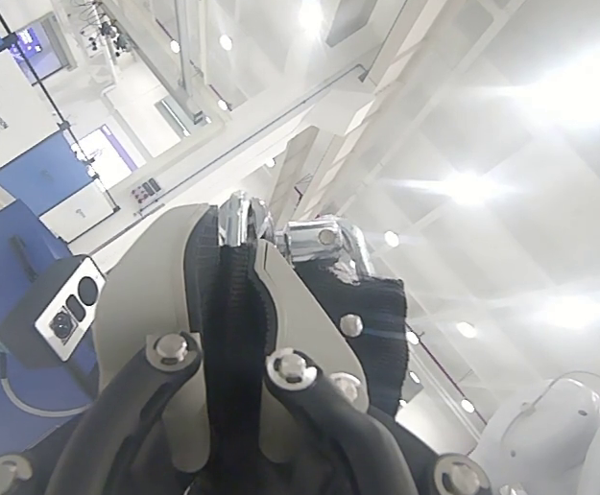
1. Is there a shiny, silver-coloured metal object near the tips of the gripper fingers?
Yes, a shiny, silver-coloured metal object is visible near the fingertips.
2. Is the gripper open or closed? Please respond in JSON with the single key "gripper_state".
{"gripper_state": "closed"}
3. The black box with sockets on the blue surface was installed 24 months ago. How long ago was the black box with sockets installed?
24 months ago
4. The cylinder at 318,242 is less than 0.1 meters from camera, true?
no
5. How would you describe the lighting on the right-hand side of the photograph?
The right-hand side is very bright, with several overhead lights appearing overexposed and surrounded by glare.
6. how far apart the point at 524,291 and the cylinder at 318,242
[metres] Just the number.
5.57
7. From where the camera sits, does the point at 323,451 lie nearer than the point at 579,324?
yes
